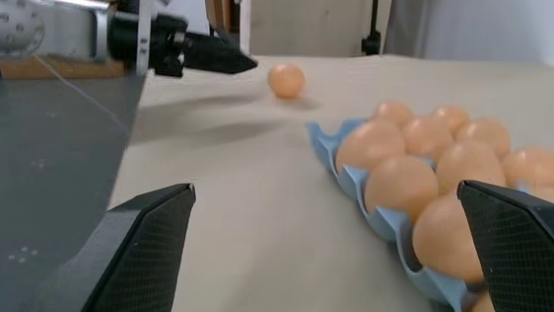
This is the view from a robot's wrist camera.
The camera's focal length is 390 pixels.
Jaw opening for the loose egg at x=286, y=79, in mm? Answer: 42 mm
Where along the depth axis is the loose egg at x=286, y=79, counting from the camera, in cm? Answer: 43.6 cm
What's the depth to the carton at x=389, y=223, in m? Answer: 0.200 m
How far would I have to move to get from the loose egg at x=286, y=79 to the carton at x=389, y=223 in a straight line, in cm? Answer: 27.5 cm
